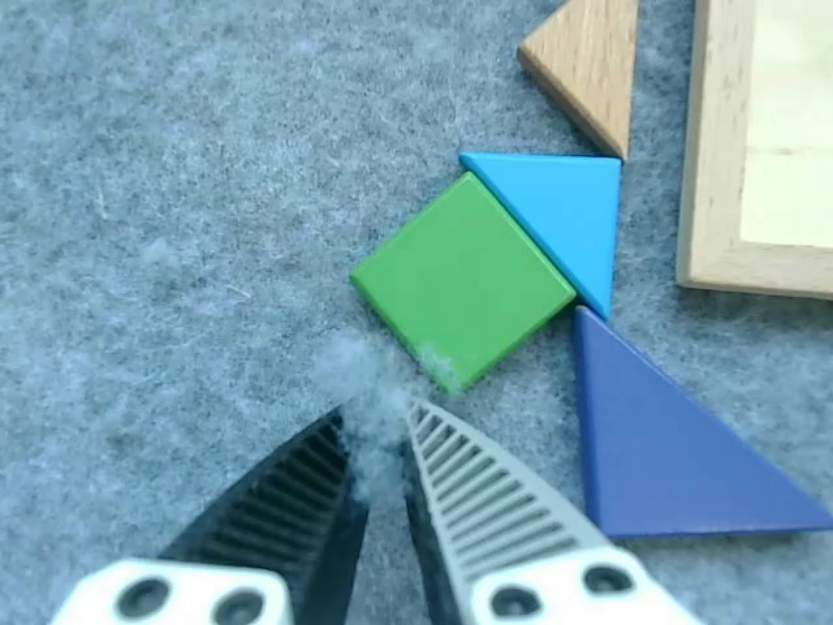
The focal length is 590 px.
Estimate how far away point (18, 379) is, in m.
0.138
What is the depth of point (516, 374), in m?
0.128
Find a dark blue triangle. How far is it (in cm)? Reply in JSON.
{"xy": [656, 451], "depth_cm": 11.5}
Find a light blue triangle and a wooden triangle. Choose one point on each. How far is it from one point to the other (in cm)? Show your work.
Light blue triangle: pixel (562, 215), depth ≈ 12.1 cm
Wooden triangle: pixel (594, 59), depth ≈ 12.1 cm
Gap across the image ≈ 3.3 cm
Depth gap = 12.1 − 12.1 = 0.0 cm
Straight-line distance = √(gap across the image² + depth gap²) = √(3.3² + 0.0²) = 3.3 cm
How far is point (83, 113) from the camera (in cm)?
14.1
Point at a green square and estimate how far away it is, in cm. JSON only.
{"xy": [458, 277], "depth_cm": 12.1}
